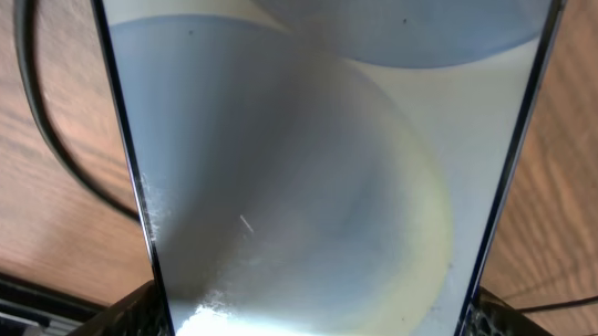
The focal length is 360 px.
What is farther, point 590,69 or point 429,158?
point 590,69

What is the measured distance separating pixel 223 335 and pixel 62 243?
8.73 inches

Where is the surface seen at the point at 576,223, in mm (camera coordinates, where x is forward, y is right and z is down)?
(211, 172, 35)

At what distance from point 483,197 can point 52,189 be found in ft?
0.750

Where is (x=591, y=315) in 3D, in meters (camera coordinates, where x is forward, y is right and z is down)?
(0.307, 0.268, 0.135)

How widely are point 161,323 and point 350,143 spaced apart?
0.063 m

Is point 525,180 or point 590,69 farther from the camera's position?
point 525,180

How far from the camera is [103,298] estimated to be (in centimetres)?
32.5

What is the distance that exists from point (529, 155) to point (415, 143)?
0.469 ft

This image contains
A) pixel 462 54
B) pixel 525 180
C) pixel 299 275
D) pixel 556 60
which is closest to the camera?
pixel 462 54

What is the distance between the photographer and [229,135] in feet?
0.218

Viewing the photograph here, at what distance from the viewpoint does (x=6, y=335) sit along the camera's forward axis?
310mm

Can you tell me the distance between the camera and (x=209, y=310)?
86 mm

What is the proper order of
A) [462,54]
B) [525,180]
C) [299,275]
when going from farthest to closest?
[525,180] > [299,275] > [462,54]

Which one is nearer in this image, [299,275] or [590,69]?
[299,275]

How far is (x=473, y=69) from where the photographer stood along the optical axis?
0.193 ft

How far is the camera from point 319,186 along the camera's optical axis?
0.069 m

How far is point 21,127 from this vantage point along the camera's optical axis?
0.179 meters

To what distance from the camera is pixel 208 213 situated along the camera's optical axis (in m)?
0.074

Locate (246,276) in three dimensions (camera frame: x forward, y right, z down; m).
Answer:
(0.080, -0.012, 0.024)

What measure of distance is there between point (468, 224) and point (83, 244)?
0.869 feet

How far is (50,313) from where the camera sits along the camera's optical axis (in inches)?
12.64
